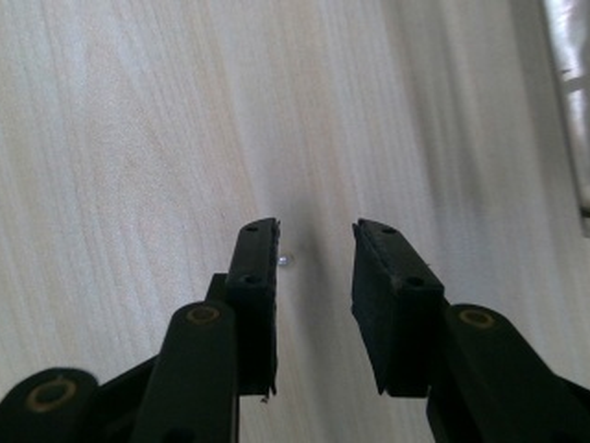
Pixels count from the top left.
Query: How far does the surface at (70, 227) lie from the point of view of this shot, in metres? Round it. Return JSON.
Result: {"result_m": 0.13}
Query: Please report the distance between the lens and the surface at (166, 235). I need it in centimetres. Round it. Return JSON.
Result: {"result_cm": 13}
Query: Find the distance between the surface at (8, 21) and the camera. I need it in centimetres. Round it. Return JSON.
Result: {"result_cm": 12}
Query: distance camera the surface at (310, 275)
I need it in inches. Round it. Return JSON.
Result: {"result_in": 5}
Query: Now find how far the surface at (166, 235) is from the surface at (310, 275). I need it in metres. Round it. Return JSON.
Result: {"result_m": 0.05}
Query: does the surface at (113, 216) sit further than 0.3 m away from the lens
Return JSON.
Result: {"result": false}
